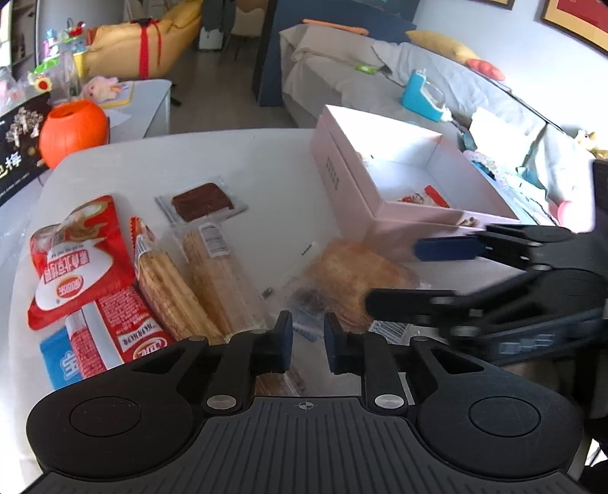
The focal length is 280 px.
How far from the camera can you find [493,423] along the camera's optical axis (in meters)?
0.044

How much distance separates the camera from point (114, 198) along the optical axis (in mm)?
228

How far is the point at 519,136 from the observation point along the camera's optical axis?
2.633ft

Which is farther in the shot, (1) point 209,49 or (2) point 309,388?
(1) point 209,49

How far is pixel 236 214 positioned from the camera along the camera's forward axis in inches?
9.83

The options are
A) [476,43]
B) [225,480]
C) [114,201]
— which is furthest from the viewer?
[476,43]

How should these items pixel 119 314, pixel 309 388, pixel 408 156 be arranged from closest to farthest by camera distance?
pixel 119 314 → pixel 309 388 → pixel 408 156

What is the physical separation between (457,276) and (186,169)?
1.005ft

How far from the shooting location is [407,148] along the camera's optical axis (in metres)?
0.380

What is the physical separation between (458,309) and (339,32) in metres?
1.760

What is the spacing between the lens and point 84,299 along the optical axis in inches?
5.51

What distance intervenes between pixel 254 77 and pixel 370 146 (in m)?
1.995

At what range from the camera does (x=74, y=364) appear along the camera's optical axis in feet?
0.363

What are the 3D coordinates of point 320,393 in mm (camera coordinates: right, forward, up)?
(10, 160, -88)

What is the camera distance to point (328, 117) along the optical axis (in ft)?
1.017

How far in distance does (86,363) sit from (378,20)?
2095 mm

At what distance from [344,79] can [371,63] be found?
22.49 inches

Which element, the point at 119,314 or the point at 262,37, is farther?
the point at 262,37

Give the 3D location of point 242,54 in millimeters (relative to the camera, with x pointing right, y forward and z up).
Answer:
(-755, 2747, 2348)

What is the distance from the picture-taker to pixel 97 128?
372mm

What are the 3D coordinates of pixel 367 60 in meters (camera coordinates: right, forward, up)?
(0.371, 1.392, 1.133)

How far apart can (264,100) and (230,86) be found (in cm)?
50.2

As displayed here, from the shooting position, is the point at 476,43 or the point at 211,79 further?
the point at 211,79
